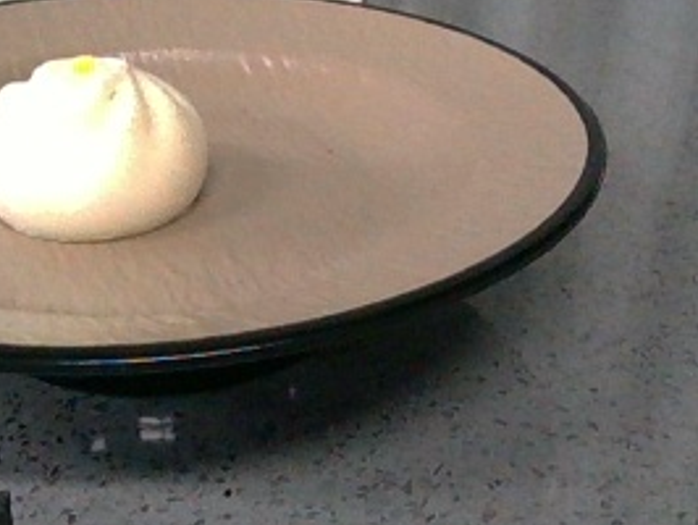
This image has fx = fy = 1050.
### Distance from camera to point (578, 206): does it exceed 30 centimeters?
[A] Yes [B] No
B

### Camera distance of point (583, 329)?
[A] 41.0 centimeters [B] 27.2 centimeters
B

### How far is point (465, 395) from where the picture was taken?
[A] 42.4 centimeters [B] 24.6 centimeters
B

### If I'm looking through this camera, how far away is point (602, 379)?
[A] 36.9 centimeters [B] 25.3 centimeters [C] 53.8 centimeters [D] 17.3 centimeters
B

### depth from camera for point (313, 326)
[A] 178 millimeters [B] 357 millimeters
A

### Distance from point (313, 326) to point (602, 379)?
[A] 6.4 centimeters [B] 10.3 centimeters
B

